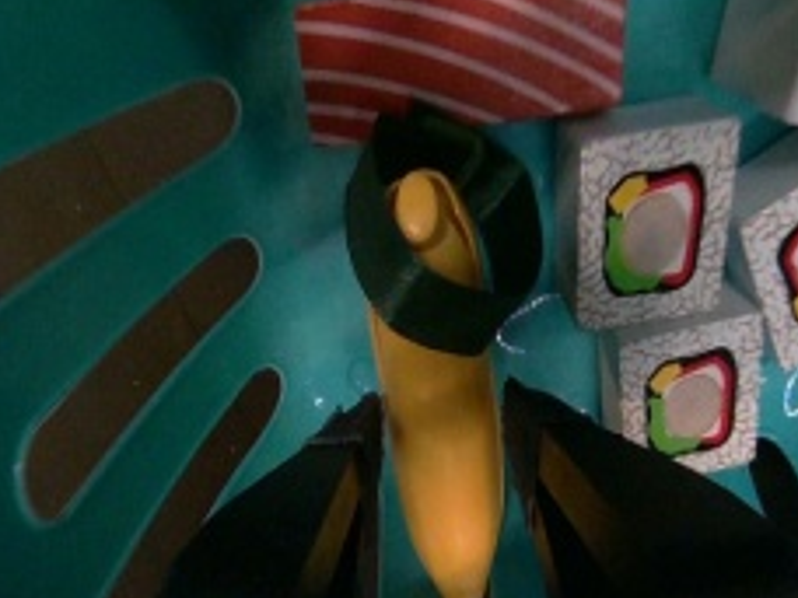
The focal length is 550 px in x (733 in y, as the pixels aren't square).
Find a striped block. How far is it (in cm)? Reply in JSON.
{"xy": [530, 43], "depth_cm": 12.3}
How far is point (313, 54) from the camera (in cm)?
12.7
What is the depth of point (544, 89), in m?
0.13
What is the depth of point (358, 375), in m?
0.17
